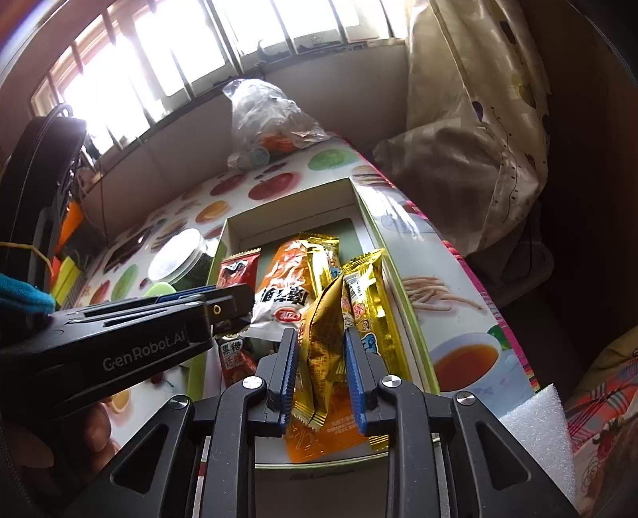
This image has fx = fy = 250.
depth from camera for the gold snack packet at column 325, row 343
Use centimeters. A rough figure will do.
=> Roughly 12 centimeters.
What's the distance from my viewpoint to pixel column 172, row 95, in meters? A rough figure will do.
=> I'd say 0.45 meters.
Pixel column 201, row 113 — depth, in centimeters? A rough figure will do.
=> 48 centimeters or so.
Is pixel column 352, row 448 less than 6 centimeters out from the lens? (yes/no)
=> no
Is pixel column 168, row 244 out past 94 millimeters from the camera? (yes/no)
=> yes
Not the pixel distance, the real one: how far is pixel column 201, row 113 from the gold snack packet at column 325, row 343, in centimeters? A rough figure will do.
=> Close to 65 centimeters.
